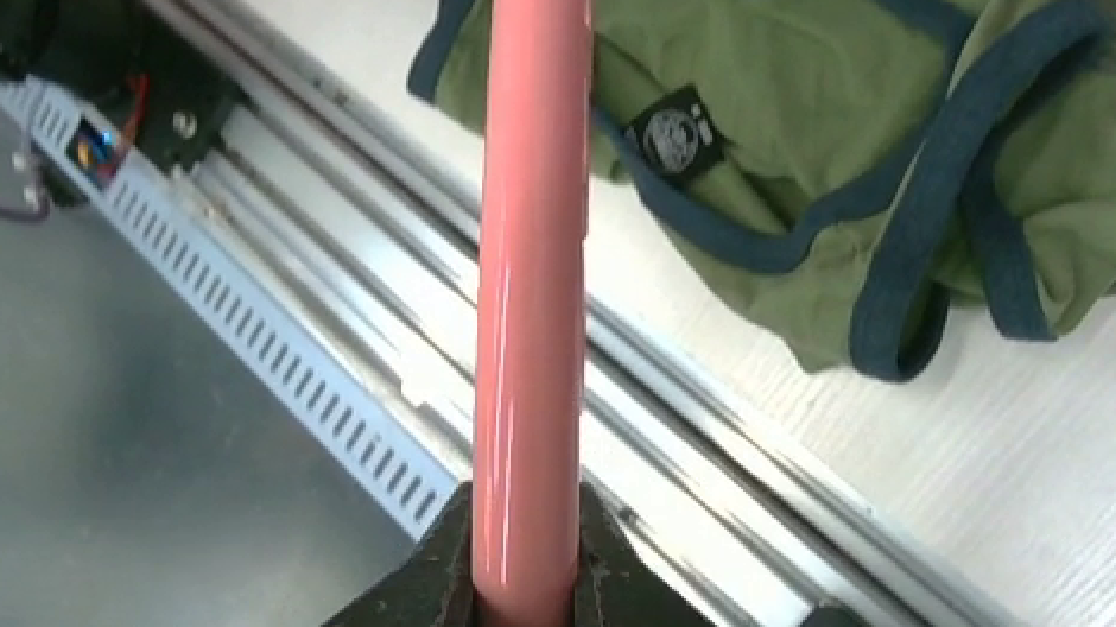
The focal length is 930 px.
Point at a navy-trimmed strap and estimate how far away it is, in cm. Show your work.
Pixel: (1067, 22)
Edges: (858, 370), (1058, 0)
Apparent size = sqrt((1058 - 858)**2 + (370 - 0)**2) = 421 px
True size ~ 13.0 cm
Distance from the camera = focal length * true size / apparent size = 930 * 13.0 / 421 = 28.7 cm
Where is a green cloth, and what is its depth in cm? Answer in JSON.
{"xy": [877, 122], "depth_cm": 33.3}
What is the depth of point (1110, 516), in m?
0.341
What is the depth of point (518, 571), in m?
0.098
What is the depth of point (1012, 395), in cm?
35.6
